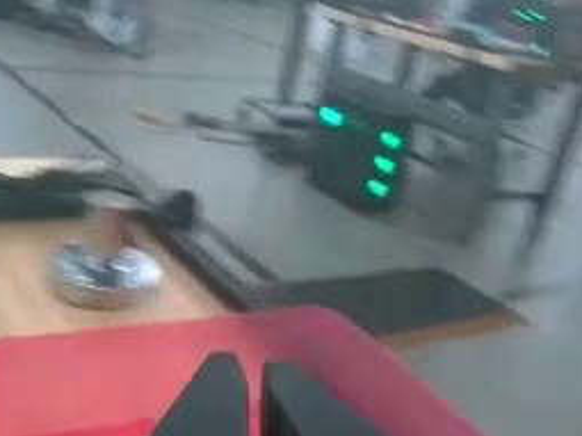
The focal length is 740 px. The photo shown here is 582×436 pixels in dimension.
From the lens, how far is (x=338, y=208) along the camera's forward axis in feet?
12.154

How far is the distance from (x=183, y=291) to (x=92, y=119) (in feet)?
11.875

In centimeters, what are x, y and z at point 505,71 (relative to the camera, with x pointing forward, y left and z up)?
(348.3, -93.0, 63.9)

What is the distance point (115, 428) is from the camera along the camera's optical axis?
0.459 metres

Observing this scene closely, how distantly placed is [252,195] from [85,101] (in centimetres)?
131.7

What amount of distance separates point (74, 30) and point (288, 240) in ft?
7.989

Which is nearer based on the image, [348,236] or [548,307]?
[548,307]

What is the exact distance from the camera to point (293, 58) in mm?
4398

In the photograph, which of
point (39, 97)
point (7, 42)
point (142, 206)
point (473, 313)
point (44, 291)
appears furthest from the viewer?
point (7, 42)

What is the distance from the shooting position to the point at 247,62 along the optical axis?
15.148 feet

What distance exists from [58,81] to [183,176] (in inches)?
52.77

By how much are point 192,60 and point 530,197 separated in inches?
85.01

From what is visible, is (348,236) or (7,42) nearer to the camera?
(348,236)

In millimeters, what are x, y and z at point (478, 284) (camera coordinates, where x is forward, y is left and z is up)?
(3149, -753, -278)

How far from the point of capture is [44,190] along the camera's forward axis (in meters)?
0.744

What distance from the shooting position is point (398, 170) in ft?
12.044

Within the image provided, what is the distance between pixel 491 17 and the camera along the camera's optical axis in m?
3.829

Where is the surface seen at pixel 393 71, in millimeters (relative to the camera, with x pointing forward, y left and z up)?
(4001, -511, 749)

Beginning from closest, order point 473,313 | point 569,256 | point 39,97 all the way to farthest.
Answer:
point 473,313 → point 569,256 → point 39,97

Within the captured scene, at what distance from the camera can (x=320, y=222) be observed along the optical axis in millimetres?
3478

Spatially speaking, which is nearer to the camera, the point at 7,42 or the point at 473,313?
the point at 473,313

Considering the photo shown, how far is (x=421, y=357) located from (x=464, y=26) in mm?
2018

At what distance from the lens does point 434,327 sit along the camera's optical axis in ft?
8.698
